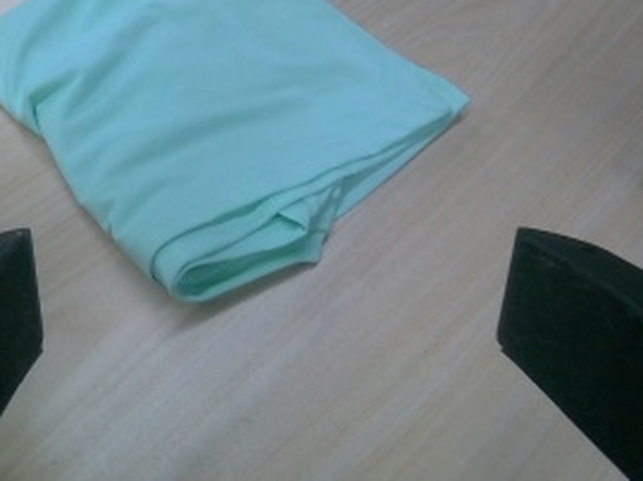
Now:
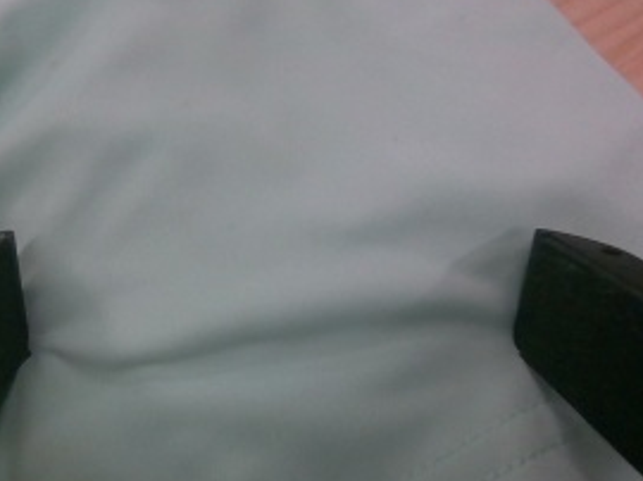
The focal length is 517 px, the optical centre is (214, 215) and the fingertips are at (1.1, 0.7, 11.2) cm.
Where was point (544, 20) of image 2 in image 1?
[328, 13]
